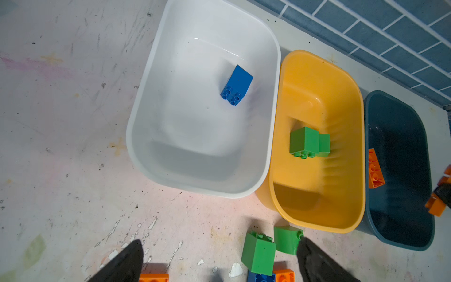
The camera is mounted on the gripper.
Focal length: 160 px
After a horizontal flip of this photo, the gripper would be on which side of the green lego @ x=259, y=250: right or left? Right
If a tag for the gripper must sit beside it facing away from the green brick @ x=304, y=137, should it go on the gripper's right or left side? Left
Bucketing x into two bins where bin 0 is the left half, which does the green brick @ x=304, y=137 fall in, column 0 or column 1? Column 1
